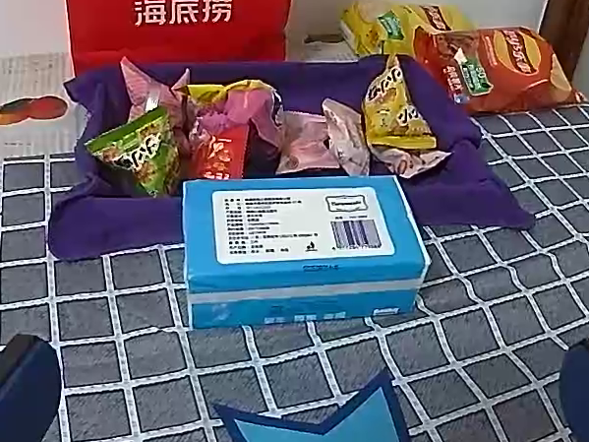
Where should a robot be, left or right of the purple cloth at x=93, y=221, to push it away from the side edge of the picture it's nearest? Answer: Left.
What sign is the purple cloth at x=93, y=221's horizontal offset from centre if leftward counts as positive, negative or positive? Answer: Positive.
